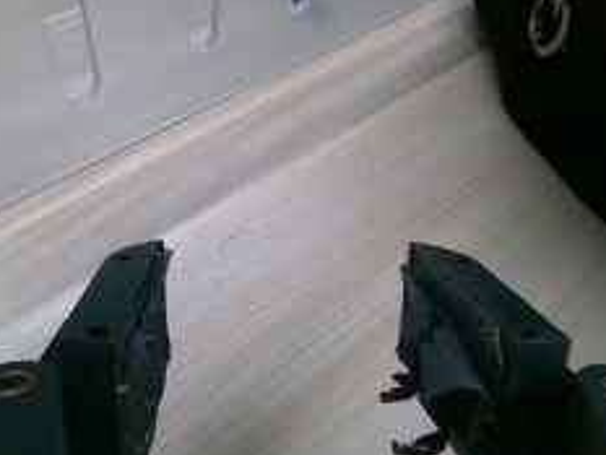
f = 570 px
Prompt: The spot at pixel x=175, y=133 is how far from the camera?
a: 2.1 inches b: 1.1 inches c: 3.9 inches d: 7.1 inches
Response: d

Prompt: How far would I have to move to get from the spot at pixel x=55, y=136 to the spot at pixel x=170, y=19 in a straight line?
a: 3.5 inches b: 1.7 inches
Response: b

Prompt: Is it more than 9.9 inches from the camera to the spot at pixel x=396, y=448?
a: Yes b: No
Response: b

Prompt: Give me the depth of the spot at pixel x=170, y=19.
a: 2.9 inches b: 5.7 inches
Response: b

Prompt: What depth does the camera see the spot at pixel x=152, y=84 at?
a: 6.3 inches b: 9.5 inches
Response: a

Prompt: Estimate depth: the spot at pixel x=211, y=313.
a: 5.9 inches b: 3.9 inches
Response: a

